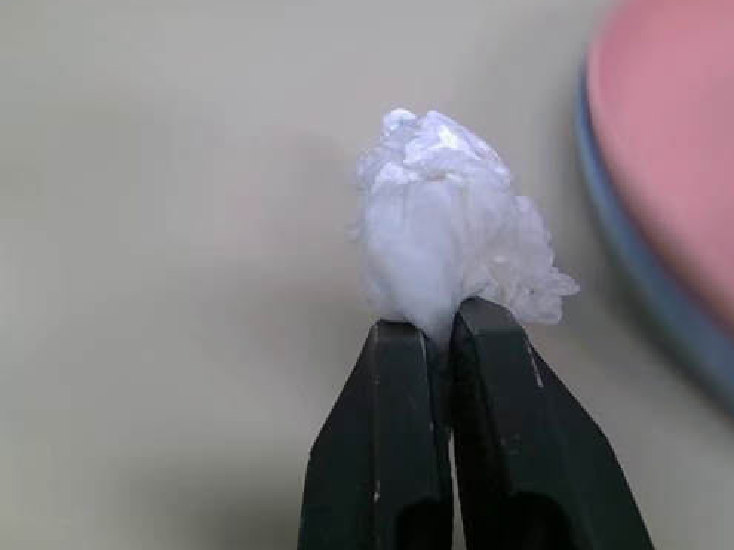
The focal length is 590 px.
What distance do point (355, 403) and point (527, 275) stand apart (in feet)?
0.152

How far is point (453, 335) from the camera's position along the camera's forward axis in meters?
0.083

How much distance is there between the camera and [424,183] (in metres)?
0.091

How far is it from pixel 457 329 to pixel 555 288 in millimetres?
33

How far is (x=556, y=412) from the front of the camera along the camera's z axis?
0.066 meters

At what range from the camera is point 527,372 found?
69mm

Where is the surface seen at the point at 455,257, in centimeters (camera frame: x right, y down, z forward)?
(1.4, -0.3, 8.9)

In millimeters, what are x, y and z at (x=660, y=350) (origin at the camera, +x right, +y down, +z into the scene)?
(62, 16, 122)

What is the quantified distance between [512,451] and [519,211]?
5.1cm

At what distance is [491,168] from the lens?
99mm

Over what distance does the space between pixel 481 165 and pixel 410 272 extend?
25 mm

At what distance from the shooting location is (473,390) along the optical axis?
0.071m

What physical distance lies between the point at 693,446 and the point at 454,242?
0.221 ft

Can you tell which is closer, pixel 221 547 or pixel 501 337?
pixel 501 337

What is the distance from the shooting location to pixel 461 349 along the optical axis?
0.255 ft

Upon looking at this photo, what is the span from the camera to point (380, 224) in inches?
3.47

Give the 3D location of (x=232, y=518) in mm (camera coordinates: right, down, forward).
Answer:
(-23, 42, 101)

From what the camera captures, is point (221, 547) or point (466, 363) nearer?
point (466, 363)

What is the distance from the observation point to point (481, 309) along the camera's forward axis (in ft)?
0.272

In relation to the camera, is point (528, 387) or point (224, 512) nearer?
point (528, 387)

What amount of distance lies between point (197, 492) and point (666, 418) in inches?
3.62
